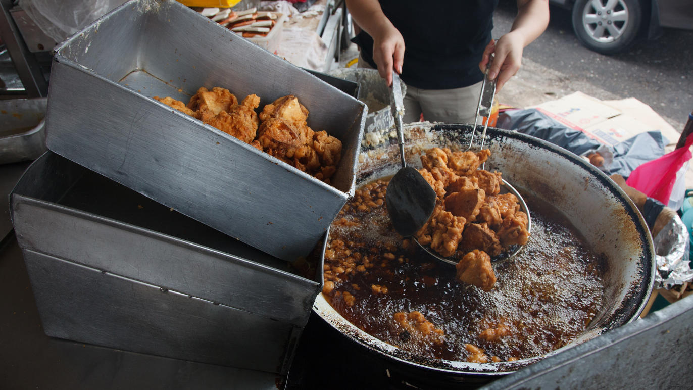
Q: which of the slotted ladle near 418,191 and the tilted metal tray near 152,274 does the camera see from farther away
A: The slotted ladle is further.
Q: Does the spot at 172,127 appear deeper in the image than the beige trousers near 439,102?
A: No.
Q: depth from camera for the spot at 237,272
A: Around 50.0 centimeters.
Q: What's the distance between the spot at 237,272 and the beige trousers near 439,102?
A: Estimated: 66.9 centimeters.
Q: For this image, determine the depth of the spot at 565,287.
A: About 68.9 centimeters from the camera.
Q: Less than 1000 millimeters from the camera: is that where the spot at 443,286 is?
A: Yes.
